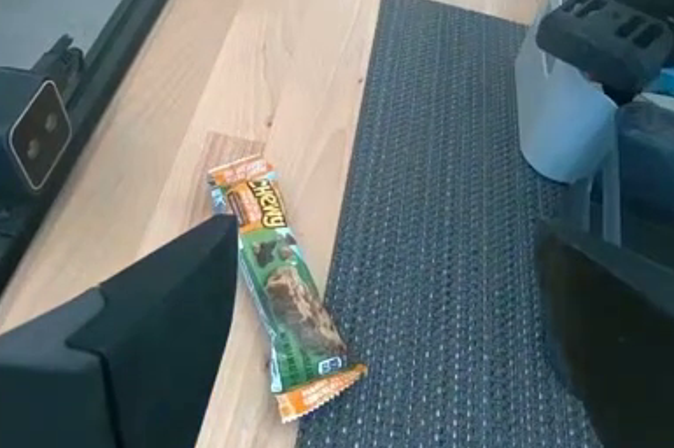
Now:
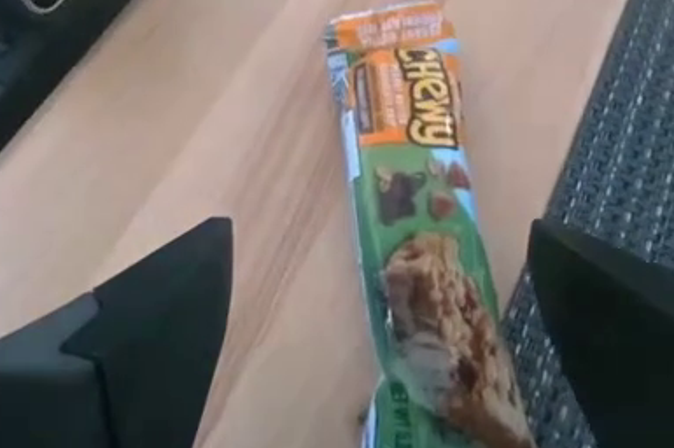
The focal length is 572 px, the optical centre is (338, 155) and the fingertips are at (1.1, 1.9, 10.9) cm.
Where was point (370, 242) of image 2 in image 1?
[255, 276]
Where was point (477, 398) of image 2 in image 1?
[317, 331]
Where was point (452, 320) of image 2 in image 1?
[300, 302]
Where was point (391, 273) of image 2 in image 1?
[269, 287]
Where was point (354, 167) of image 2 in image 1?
[239, 244]
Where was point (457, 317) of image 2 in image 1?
[302, 300]
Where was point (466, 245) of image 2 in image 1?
[300, 269]
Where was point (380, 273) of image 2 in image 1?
[264, 288]
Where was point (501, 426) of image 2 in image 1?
[329, 340]
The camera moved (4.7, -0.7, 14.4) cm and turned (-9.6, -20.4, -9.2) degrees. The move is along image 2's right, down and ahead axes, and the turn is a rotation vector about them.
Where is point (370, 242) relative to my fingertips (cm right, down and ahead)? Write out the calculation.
Same point in image 1: (255, 276)
Lens distortion: small
Without the rotation = (255, 276) rotated by (9.6, 20.4, 9.2) degrees = (450, 180)
Shift in x = 450 - 370 = 80 px
Pixels from centre = 450 - 338 = 112 px
Depth = (focal length * move right - pixels from centre * move ahead) / shift = (572 * 4.7 - 112 * 14.4) / 80 = (2688.4 - 1612.8) / 80 = 1075.6 / 80 = 13.4 cm
Right of the camera = (x - centre x) * depth / focal length = (370 - 338) * 13.4 / 572 = 0.7 cm
Down from the camera = (y - centre y) * depth / focal length = (242 - 155) * 13.4 / 572 = 2.0 cm
From the fingertips = (right, down, depth) - fingertips = (0.7, 2.0, 13.4) - (1.1, 1.9, 10.9) = (-0.4, 0.1, 2.5) cm
Between the fingers? no
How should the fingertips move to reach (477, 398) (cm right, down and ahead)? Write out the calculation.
Same point in image 1: (317, 331)
Lens distortion: small
Without the rotation = (317, 331) rotated by (9.6, 20.4, 9.2) degrees = (502, 246)
Shift in y = 246 - 398 = -152 px
Pixels from centre = 246 - 155 = 91 px
Depth = (focal length * move down - pixels from centre * move ahead) / shift = (572 * (-0.7) - 91 * 14.4) / (-152) = (-400.4 - 1310.4) / (-152) = -1710.8 / (-152) = 11.3 cm
Right of the camera = (x - centre x) * depth / focal length = (477 - 338) * 11.3 / 572 = 2.7 cm
Down from the camera = (y - centre y) * depth / focal length = (398 - 155) * 11.3 / 572 = 4.8 cm
From the fingertips = (right, down, depth) - fingertips = (2.7, 4.8, 11.3) - (1.1, 1.9, 10.9) = (1.6, 2.9, 0.4) cm
Between the fingers? no
